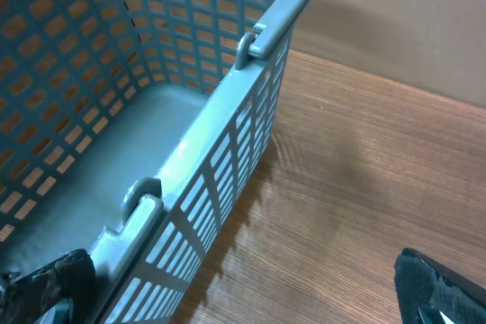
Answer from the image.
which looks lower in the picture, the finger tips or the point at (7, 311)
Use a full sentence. In the picture, the point at (7, 311) appears lower than the finger tips.
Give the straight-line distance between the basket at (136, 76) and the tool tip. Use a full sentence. The basket at (136, 76) is located 44.0cm from the end effector's fingertips.
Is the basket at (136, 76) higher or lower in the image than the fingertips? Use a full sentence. In the image, the basket at (136, 76) appears higher than the fingertips.
